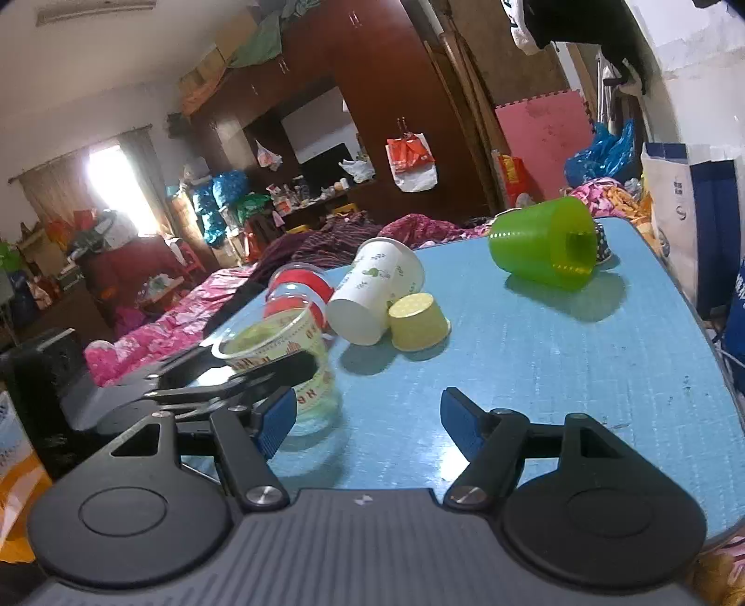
If the green plastic cup at [547, 243] should be pushed away from the small yellow cup at [420, 325], do the fingers go on its left or right side in the camera image? -> left
Two claims: the white paper cup at [386, 272] is to the left of the green plastic cup at [547, 243], or the white paper cup at [386, 272] is to the right of the green plastic cup at [547, 243], from the camera's view. Which direction appears in the true claim: left or right? -> left
